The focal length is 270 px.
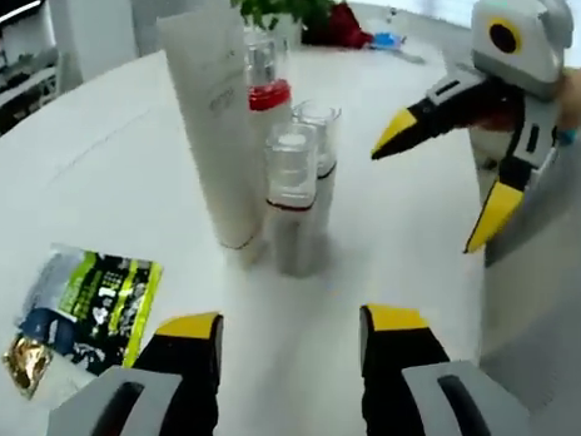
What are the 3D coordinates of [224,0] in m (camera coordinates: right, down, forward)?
(-0.664, -2.165, 1.958)

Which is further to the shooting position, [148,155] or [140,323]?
[148,155]

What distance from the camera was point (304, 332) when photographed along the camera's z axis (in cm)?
18.6

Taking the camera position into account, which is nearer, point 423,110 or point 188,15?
point 188,15

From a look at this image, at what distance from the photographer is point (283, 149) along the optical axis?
5.36 inches

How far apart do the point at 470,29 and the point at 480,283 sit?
93.58 inches

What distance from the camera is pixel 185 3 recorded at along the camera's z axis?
2.058m

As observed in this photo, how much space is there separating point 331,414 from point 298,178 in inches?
6.18

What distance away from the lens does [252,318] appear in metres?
0.192

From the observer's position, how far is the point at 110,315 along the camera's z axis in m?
0.176

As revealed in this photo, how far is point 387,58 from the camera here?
778mm

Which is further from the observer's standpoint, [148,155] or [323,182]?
[148,155]

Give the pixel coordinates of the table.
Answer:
(54,188)

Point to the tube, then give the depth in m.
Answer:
(212,119), 0.120 m

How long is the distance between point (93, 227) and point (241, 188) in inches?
8.20

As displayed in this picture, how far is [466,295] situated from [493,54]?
0.202 m

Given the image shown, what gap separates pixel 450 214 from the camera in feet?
0.870

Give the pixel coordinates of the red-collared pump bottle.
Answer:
(266, 89)

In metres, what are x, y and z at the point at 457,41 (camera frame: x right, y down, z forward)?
(1.432, -1.413, 1.531)

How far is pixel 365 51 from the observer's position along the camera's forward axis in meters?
0.821
